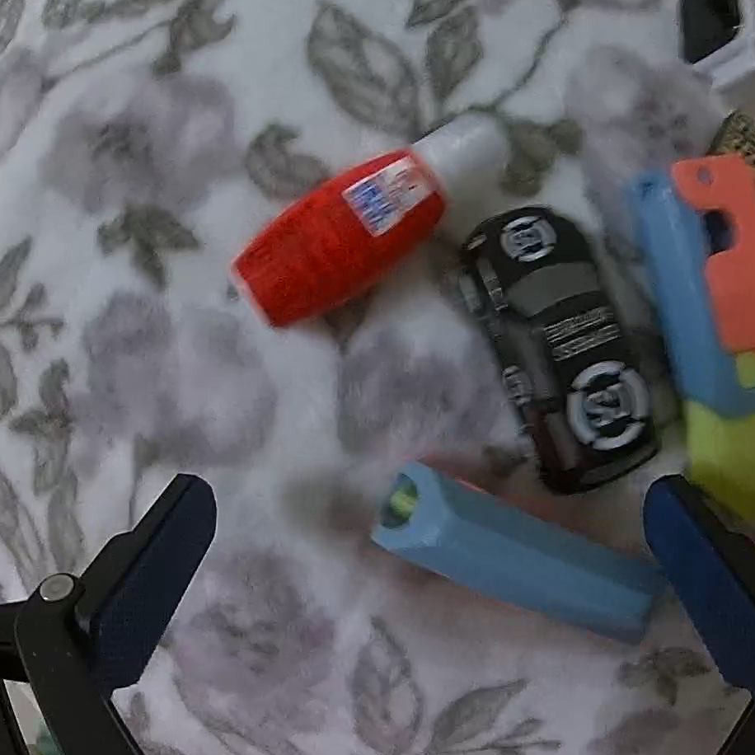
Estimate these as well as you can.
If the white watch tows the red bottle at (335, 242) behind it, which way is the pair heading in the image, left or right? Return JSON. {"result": "right"}
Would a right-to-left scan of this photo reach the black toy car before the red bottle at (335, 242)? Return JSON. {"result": "yes"}
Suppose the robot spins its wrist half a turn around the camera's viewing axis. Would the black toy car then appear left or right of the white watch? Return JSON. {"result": "right"}
